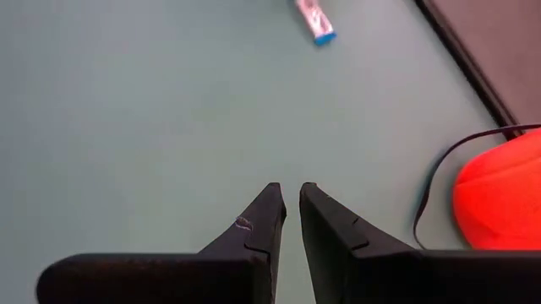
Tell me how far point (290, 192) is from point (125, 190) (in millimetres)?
187

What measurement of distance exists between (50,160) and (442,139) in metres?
0.496

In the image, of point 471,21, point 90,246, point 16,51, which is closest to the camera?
point 90,246

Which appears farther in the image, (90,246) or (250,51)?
(250,51)

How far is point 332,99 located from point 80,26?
0.340 meters

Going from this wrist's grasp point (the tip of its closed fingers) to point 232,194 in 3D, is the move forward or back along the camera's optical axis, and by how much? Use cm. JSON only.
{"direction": "forward", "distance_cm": 21.0}

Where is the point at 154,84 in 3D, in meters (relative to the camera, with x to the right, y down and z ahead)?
(-0.144, -0.086, 0.341)

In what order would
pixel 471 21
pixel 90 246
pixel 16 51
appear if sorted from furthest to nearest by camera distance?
pixel 471 21 > pixel 16 51 > pixel 90 246

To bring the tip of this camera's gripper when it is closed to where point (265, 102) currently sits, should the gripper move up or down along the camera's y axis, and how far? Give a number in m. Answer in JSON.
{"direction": "up", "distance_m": 0.084}

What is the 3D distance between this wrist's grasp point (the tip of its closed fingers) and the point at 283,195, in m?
0.222

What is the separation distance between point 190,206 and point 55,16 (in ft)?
0.984

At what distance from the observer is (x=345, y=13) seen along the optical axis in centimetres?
42.1

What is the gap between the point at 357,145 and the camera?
1.193 feet

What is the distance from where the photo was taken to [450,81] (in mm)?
419

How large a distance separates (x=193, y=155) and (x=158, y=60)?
0.136 meters

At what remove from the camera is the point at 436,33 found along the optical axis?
0.440 m

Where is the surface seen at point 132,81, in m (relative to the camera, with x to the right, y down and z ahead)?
(-0.170, -0.088, 0.337)

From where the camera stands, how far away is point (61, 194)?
11.47 inches

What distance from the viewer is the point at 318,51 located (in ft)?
1.290

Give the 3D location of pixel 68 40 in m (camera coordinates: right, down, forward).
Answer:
(-0.252, -0.141, 0.340)

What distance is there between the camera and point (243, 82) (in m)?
0.361

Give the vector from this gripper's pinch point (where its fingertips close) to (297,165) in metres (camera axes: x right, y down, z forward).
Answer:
(0.023, -0.003, 0.233)

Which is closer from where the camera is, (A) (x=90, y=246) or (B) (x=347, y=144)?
(A) (x=90, y=246)

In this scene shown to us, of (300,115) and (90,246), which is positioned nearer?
(90,246)

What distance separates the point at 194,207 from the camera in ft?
1.014

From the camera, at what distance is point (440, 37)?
1.437 feet

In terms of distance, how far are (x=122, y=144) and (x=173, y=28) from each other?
17.1cm
